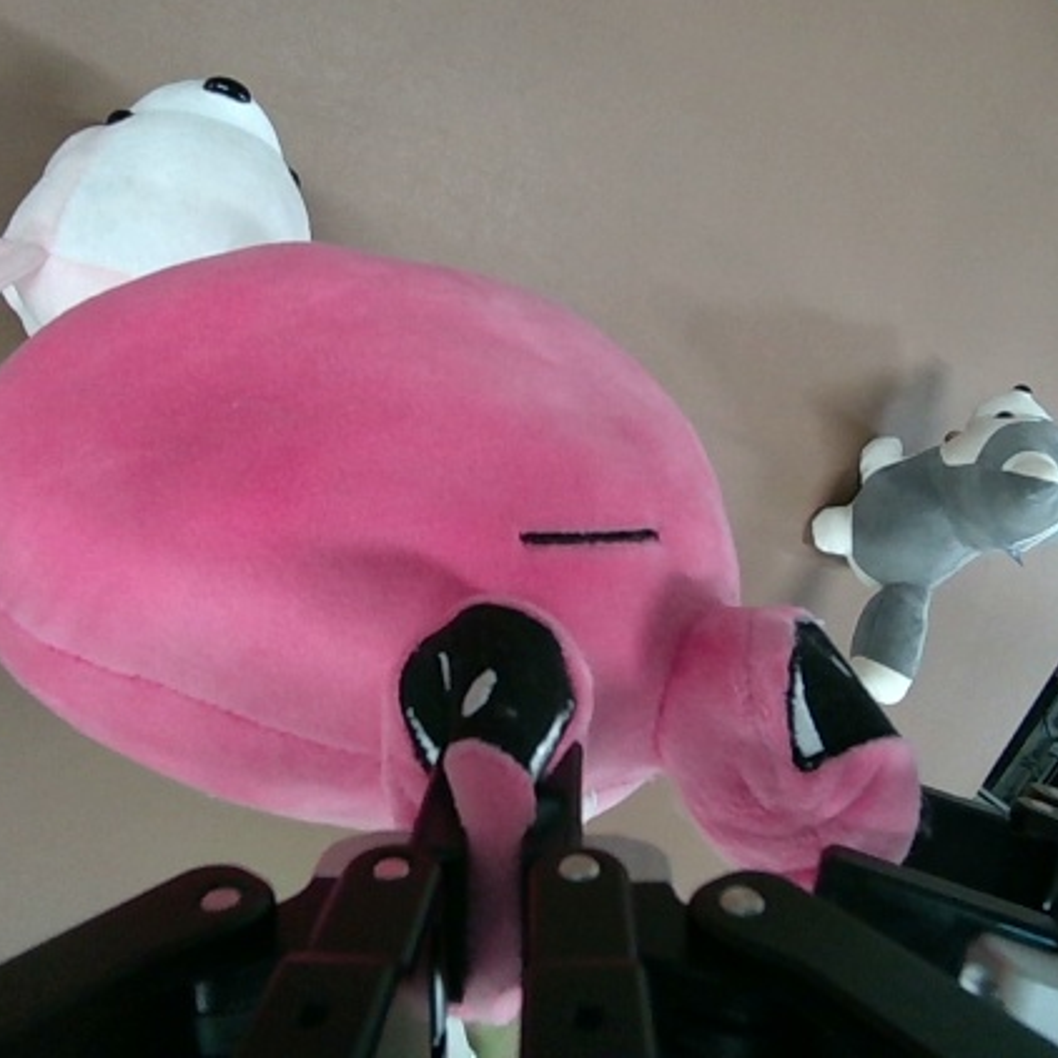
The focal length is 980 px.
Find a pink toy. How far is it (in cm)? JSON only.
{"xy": [324, 520], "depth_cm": 17.3}
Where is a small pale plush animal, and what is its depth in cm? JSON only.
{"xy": [186, 179], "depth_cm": 32.3}
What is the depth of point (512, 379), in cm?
19.1
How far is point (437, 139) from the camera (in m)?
0.520
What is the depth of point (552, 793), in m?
0.140
